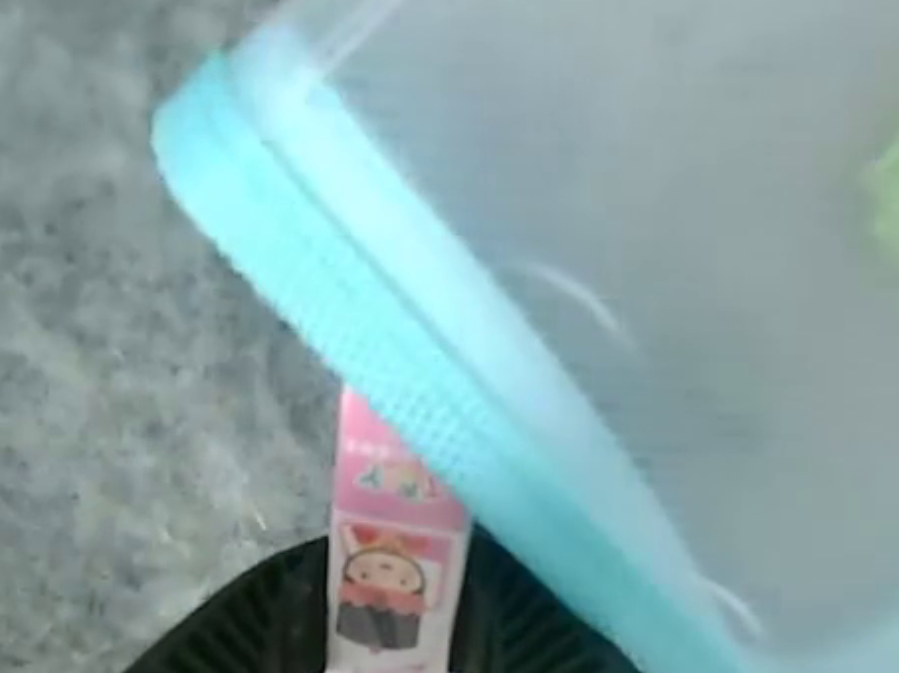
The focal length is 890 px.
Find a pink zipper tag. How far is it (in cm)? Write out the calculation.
Pixel: (395, 487)
Edge pixels: (328, 572), (462, 582)
Span in the image = sqrt((462 - 328)**2 + (582 - 572)**2) = 134 px
True span ~ 1.7 cm
Distance = focal length * true span / span in the image = 890 * 1.7 / 134 = 11.3 cm
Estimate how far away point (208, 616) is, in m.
0.106
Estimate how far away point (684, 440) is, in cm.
12.2
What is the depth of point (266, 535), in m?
0.129
